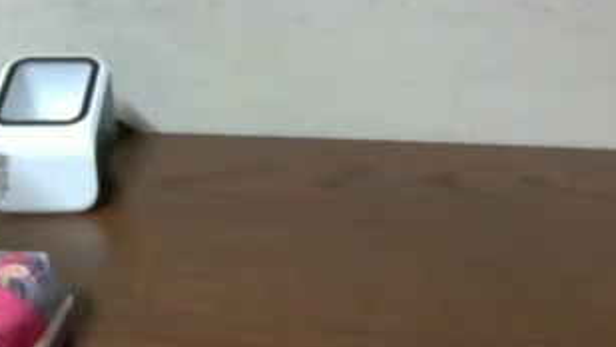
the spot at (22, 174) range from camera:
0.459 metres
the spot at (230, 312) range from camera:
0.376 metres
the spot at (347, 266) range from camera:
0.421 metres
